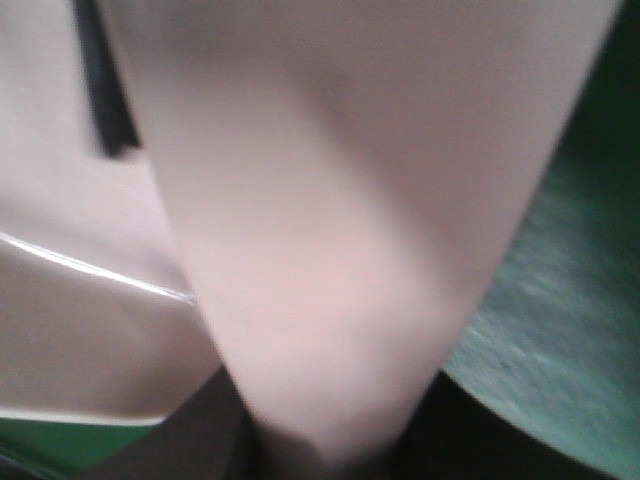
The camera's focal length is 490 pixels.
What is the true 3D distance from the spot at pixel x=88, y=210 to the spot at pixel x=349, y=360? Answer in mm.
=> Looks like 122 mm.
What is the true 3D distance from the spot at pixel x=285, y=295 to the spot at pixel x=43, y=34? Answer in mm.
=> Looks like 113 mm.
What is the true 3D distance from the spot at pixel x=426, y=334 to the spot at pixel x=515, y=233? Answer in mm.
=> Looks like 63 mm.
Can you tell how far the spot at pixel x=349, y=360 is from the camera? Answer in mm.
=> That's 90 mm.
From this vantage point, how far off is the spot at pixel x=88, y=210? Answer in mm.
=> Somewhere near 171 mm.
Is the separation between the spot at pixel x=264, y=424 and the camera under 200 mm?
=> Yes
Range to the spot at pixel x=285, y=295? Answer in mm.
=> Estimated at 67 mm.
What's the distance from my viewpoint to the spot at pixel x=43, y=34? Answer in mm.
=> About 133 mm from the camera.
